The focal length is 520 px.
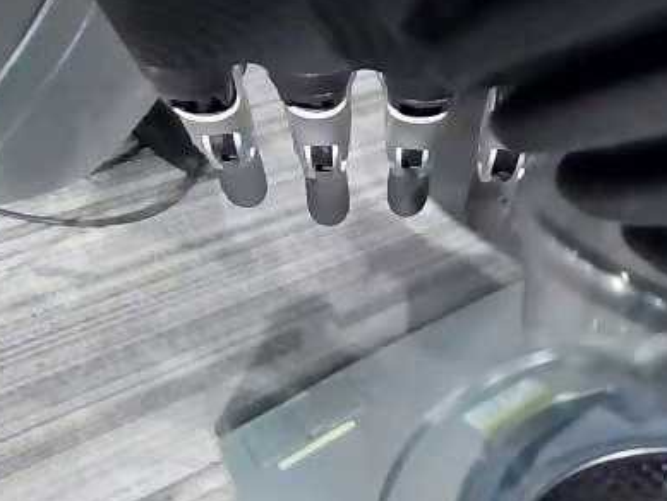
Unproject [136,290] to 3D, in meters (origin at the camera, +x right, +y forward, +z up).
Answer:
(-0.236, 0.693, -0.052)

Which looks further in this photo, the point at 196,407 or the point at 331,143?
the point at 196,407

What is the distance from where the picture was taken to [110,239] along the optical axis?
2.207 feet

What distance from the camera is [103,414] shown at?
71.3 cm

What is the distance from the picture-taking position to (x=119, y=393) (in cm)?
71.2

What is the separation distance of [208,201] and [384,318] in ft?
0.959

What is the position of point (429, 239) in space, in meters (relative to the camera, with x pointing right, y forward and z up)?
(0.144, 0.768, 0.016)

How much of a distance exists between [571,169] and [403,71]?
0.032 m

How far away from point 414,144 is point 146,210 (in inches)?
22.34

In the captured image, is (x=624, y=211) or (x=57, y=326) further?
(x=57, y=326)

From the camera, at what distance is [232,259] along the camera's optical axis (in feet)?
2.338

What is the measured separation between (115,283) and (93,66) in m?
0.504

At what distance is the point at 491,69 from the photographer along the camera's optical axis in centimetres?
6.7

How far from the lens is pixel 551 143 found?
69mm

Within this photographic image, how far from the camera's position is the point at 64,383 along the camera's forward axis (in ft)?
2.273

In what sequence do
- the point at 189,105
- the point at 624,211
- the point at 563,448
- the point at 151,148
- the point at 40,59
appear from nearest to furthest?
the point at 624,211
the point at 189,105
the point at 40,59
the point at 563,448
the point at 151,148

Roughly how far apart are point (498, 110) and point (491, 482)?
1.492 ft

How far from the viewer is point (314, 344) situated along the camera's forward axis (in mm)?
758

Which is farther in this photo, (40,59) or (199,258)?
(199,258)

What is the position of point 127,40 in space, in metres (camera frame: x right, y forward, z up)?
(-0.035, 0.102, 0.036)

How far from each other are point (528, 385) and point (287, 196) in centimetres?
39.1

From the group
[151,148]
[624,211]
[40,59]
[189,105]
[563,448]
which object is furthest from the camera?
[151,148]

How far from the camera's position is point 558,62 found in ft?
0.200
